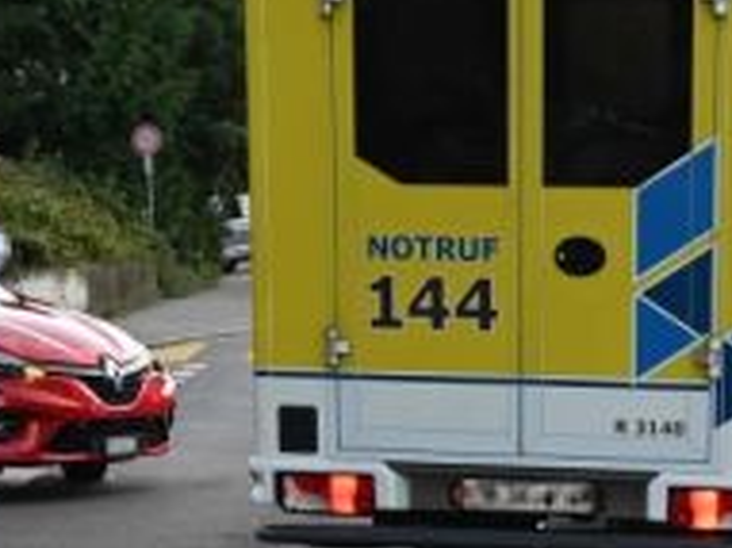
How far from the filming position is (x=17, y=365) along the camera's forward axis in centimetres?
1091

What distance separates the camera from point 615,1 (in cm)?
710

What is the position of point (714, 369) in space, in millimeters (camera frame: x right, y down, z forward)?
(1301, 358, 7061)

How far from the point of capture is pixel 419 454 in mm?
7435

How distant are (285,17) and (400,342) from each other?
1331 millimetres

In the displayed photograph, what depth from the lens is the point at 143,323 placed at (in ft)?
90.9

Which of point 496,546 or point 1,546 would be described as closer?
point 496,546

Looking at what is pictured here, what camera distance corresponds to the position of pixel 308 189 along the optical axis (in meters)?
7.44

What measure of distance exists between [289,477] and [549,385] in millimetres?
1124

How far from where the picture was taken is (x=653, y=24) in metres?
7.07

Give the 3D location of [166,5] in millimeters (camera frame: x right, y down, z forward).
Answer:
(-3407, -4634, 33459)

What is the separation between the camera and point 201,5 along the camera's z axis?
36.2 metres

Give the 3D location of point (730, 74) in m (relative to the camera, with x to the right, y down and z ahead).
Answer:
(1.34, -0.74, 6.96)

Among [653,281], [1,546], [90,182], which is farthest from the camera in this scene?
[90,182]

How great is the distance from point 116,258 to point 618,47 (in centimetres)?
2259

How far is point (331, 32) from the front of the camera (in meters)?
7.38

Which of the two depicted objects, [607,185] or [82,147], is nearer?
[607,185]

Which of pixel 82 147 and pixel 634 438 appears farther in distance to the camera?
pixel 82 147

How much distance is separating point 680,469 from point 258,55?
2.27m

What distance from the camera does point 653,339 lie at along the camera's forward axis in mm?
7124

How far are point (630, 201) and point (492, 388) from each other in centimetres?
90

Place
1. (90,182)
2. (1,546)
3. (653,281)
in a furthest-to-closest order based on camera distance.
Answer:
(90,182), (1,546), (653,281)

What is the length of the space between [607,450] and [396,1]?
189 cm
